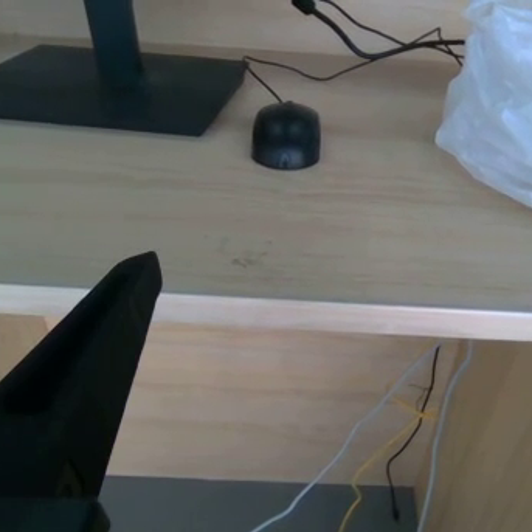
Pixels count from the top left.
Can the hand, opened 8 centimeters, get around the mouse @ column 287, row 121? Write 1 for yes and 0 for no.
1

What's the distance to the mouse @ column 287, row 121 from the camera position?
34.5 centimeters

